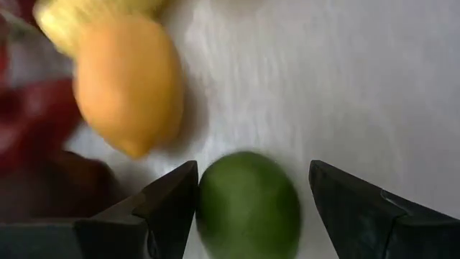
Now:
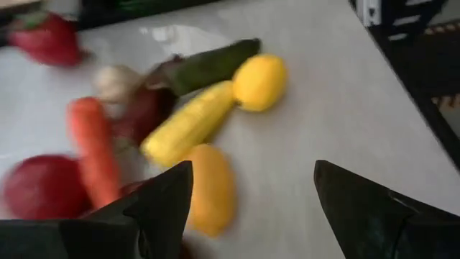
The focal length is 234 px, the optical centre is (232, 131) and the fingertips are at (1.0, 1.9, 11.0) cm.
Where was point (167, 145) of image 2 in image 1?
[67, 15]
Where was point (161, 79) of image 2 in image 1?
out of view
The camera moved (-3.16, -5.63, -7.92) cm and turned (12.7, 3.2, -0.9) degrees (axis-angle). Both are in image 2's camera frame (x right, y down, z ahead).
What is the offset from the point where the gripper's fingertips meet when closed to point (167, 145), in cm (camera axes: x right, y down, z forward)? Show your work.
Match in image 1: (67, 15)
Lens distortion: small
Corrected for the turn = (67, 15) rotated by (-12.7, -3.2, 0.9) degrees = (63, 68)
Disparity in x = 63 - 167 = -104 px
Pixels from centre = 63 - 232 = -169 px
Depth = (focal length * move right - pixels from centre * move ahead) / disparity = (234 * (-3.16) - (-169) * (-7.92)) / (-104) = (-739.44 - 1338.48) / (-104) = -2077.92 / (-104) = 20.0 cm
Right of the camera = (x - centre x) * depth / focal length = (167 - 232) * 20.0 / 234 = -5.6 cm
Down from the camera = (y - centre y) * depth / focal length = (145 - 131) * 20.0 / 234 = 1.2 cm
Offset = (right, down, depth) - fingertips = (-5.6, 1.2, 20.0) - (1.0, 1.9, 11.0) = (-6.6, -0.7, 9.0) cm
If I closed now, would that point be between the fingertips? no
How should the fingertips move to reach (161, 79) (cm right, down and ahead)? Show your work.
Match in image 1: out of view, so can't triangulate
Depth ~ 24.3 cm
Right of the camera = (x - centre x) * depth / focal length = (161 - 232) * 24.3 / 234 = -7.4 cm
Down from the camera = (y - centre y) * depth / focal length = (79 - 131) * 24.3 / 234 = -5.4 cm
Offset = (right, down, depth) - fingertips = (-7.4, -5.4, 24.3) - (1.0, 1.9, 11.0) = (-8.4, -7.3, 13.3) cm
If I closed now, would that point be between the fingertips? no
